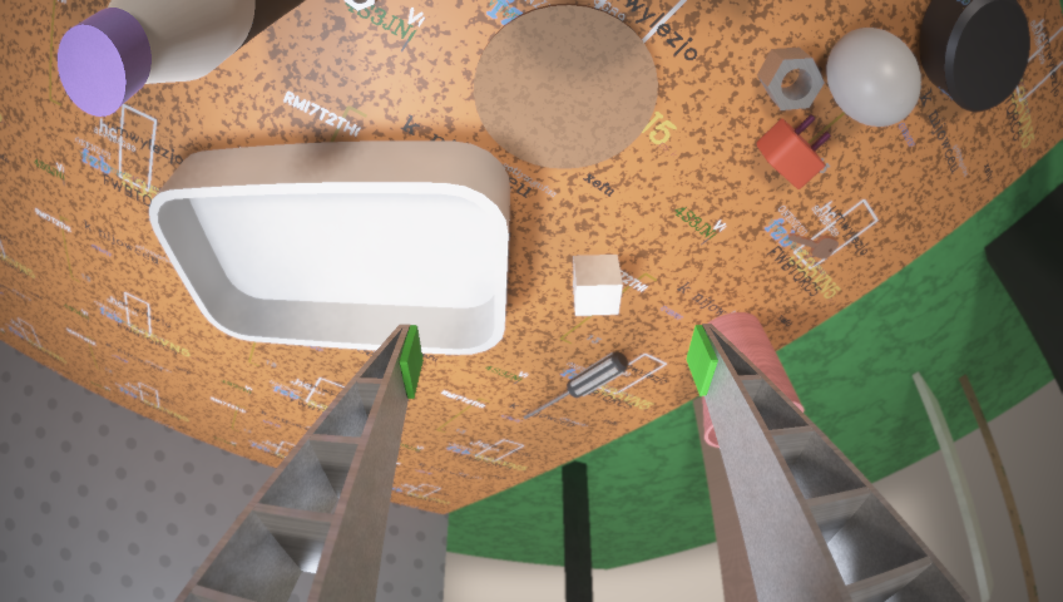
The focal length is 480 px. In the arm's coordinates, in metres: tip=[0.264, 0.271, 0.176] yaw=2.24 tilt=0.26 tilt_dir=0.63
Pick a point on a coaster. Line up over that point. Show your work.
Coaster: at (565, 85)
Where the gripper would land: (545, 92)
Offset right in the image ~ 0.012 m
Offset up in the image ~ 0.004 m
Image right, in the arm's axes = (cos(yaw), sin(yaw)) = (cos(2.24), sin(2.24)) = (-0.620, 0.784)
Image up, in the arm's axes = (-sin(yaw), cos(yaw)) = (-0.784, -0.620)
Move = offset right * image right + offset up * image up = 0.012 * (-0.620, 0.784) + 0.004 * (-0.784, -0.620) = (-0.011, 0.007) m
Target = tip + move = (0.264, 0.271) + (-0.011, 0.007) = (0.253, 0.278) m
Length of the move = sqrt((-0.011)**2 + 0.007**2) = 0.013 m
Lined up to begin with (within 0.02 m)? 0.013 < 0.02, so yes
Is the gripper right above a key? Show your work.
Key: at (817, 246)
Where the gripper would land: (545, 92)
Offset right in the image ~ 0.220 m
Offset up in the image ~ -0.108 m
Image right, in the arm's axes = (cos(yaw), sin(yaw)) = (cos(2.24), sin(2.24)) = (-0.620, 0.784)
Image up, in the arm's axes = (-sin(yaw), cos(yaw)) = (-0.784, -0.620)
Move = offset right * image right + offset up * image up = 0.220 * (-0.620, 0.784) + (-0.108) * (-0.784, -0.620) = (-0.052, 0.239) m
Target = tip + move = (0.264, 0.271) + (-0.052, 0.239) = (0.212, 0.510) m
Length of the move = sqrt((-0.052)**2 + 0.239**2) = 0.245 m
Lined up (within 0.02 m)? 0.245 >= 0.02, so no
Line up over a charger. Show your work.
Charger: at (792, 152)
Where the gripper would land: (545, 92)
Offset right in the image ~ 0.147 m
Offset up in the image ~ -0.014 m
Image right, in the arm's axes = (cos(yaw), sin(yaw)) = (cos(2.24), sin(2.24)) = (-0.620, 0.784)
Image up, in the arm's axes = (-sin(yaw), cos(yaw)) = (-0.784, -0.620)
Move = offset right * image right + offset up * image up = 0.147 * (-0.620, 0.784) + (-0.014) * (-0.784, -0.620) = (-0.080, 0.124) m
Target = tip + move = (0.264, 0.271) + (-0.080, 0.124) = (0.184, 0.395) m
Length of the move = sqrt((-0.080)**2 + 0.124**2) = 0.148 m
Lined up to begin with (within 0.02 m)? 0.148 >= 0.02, so no
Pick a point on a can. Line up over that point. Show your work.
Can: at (974, 49)
Where the gripper would land: (545, 92)
Offset right in the image ~ 0.247 m
Offset up in the image ~ 0.085 m
Image right, in the arm's axes = (cos(yaw), sin(yaw)) = (cos(2.24), sin(2.24)) = (-0.620, 0.784)
Image up, in the arm's axes = (-sin(yaw), cos(yaw)) = (-0.784, -0.620)
Move = offset right * image right + offset up * image up = 0.247 * (-0.620, 0.784) + 0.085 * (-0.784, -0.620) = (-0.220, 0.141) m
Target = tip + move = (0.264, 0.271) + (-0.220, 0.141) = (0.044, 0.412) m
Length of the move = sqrt((-0.220)**2 + 0.141**2) = 0.261 m
Lined up to begin with (within 0.02 m)? 0.261 >= 0.02, so no
